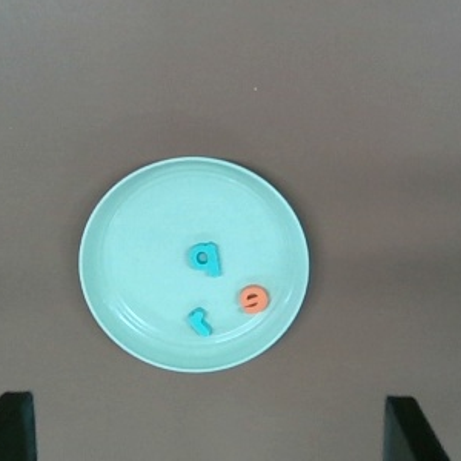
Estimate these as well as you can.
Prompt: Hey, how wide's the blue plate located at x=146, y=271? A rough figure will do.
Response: Roughly 20 cm

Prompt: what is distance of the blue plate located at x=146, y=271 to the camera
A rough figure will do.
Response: Roughly 53 cm

